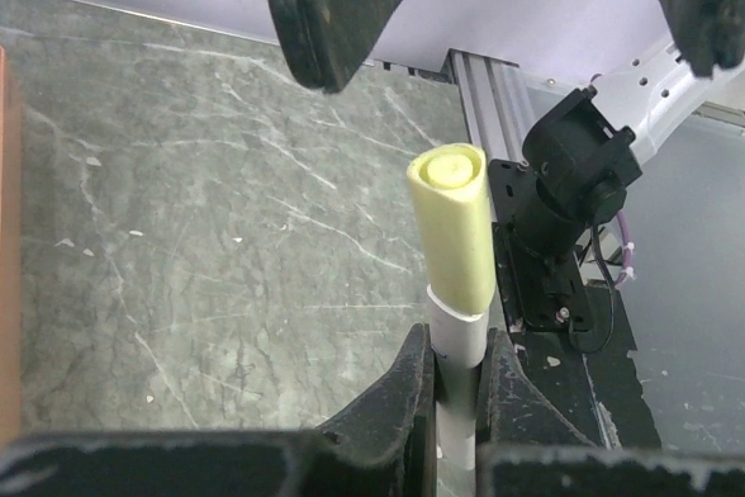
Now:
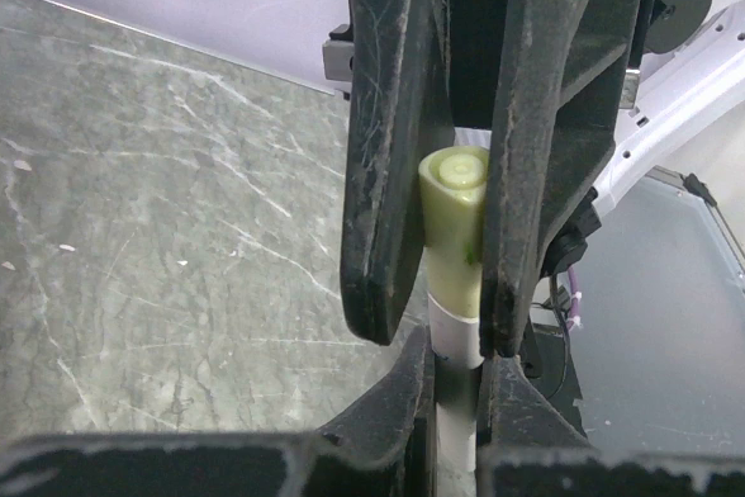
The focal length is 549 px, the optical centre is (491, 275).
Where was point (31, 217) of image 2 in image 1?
[103, 208]
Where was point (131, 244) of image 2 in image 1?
[190, 225]
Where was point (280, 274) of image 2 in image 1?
[329, 244]
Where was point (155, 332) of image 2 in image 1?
[217, 305]
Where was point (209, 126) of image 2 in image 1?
[255, 108]
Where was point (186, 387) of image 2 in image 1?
[248, 353]
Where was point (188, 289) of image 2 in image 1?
[244, 264]
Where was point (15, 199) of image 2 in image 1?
[90, 193]
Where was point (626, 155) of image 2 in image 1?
[665, 94]
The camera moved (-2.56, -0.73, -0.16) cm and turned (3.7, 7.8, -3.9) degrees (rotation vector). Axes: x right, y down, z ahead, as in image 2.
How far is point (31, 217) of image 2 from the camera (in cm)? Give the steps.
Same point in image 1: (103, 208)
Lens distortion: too large to triangulate
Estimated depth ~ 35.4 cm
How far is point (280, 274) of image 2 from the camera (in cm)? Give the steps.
Same point in image 1: (329, 244)
Lens distortion: small
Corrected for the turn = (329, 244) rotated by (-3.7, -7.8, 3.9) degrees = (246, 265)
Shift in x = 246 - 280 = -34 px
Pixels from centre = 246 - 491 = -245 px
Depth = (focal length * move right - pixels from centre * move ahead) / shift = (549 * (-2.56) - (-245) * (-0.16)) / (-34) = (-1405.44 - 39.2) / (-34) = -1444.64 / (-34) = 42.5 cm
